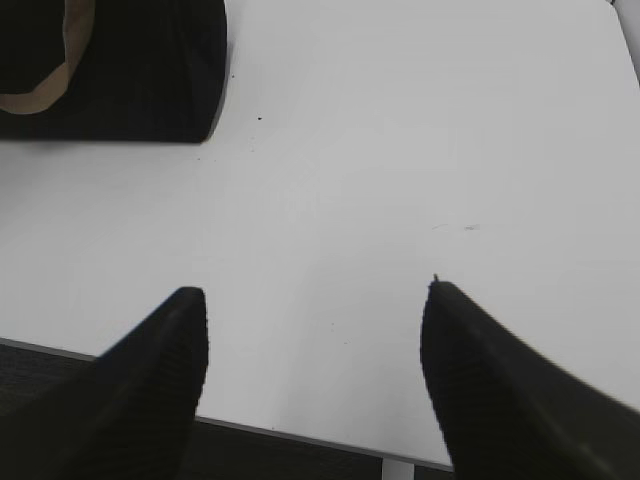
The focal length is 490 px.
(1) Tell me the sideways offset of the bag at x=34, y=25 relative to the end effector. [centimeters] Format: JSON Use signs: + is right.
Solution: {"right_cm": -19.8}
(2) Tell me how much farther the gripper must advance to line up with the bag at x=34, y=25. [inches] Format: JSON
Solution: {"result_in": 11.4}
